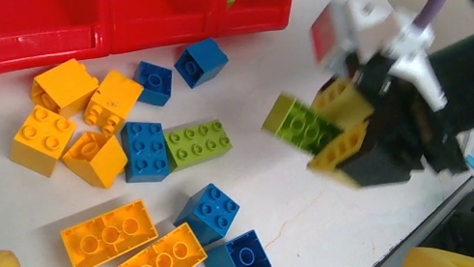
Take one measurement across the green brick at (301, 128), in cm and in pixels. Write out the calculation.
Actual size ≈ 3.1 cm
Opposite edges: (292, 145), (312, 110)
Size in the image = √((312 − 292)² + (145 − 110)²) = 40 px
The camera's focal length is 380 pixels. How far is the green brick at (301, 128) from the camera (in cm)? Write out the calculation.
Distance from the camera = focal length × actual size / size in the image = 380 × 3.1 / 40 = 29.4 cm
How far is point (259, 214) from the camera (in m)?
0.36
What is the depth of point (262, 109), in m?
0.42
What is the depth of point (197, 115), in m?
0.38
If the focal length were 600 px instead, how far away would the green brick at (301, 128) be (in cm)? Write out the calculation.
Distance from the camera = focal length × actual size / size in the image = 600 × 3.1 / 40 = 46.5 cm
